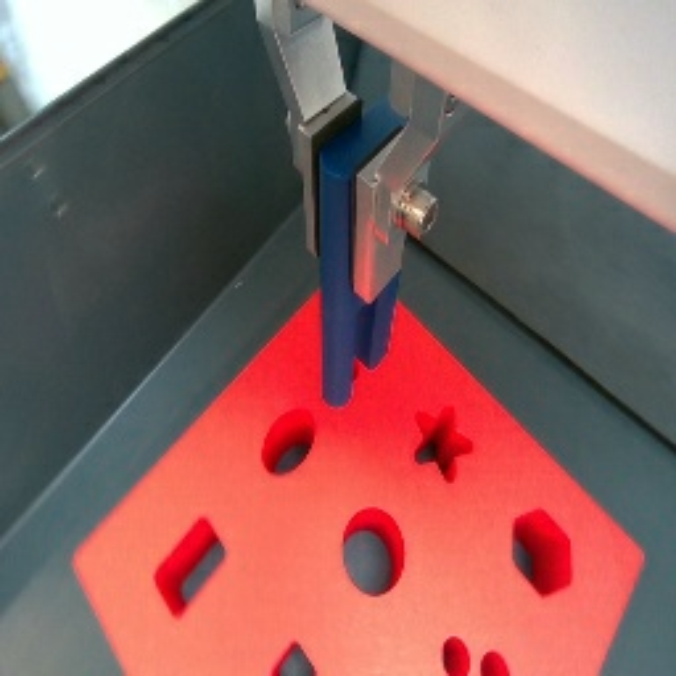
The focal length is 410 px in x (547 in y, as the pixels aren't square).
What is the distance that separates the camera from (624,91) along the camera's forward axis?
0.058m

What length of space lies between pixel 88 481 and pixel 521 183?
0.366m

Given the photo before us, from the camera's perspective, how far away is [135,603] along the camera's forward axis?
215 millimetres

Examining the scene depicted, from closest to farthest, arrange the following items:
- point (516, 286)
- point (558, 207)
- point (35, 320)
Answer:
1. point (35, 320)
2. point (558, 207)
3. point (516, 286)

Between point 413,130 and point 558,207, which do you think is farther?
point 558,207

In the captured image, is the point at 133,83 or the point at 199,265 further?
the point at 199,265

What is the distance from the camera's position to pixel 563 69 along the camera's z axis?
0.203 ft

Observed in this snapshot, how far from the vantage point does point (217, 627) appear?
21.2 cm

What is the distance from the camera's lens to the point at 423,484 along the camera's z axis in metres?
0.244

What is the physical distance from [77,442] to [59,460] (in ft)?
0.046

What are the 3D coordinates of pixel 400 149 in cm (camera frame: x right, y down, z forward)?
(1.9, -3.9, 11.2)

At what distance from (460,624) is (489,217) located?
9.24 inches

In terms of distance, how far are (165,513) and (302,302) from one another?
16.8 centimetres

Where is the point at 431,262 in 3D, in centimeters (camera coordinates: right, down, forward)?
(9.1, -5.1, 37.2)

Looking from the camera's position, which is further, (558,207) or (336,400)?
(558,207)

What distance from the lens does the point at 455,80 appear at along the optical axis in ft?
0.241

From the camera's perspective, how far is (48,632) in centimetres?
25.2

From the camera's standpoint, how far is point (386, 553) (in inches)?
10.72

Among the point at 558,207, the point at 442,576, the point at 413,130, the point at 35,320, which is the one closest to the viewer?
the point at 413,130

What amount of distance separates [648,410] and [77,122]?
1.351ft

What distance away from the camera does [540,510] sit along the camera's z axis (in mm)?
241

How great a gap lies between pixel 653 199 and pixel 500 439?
21.3 cm

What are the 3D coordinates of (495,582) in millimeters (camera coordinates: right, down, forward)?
(90, 100, 223)
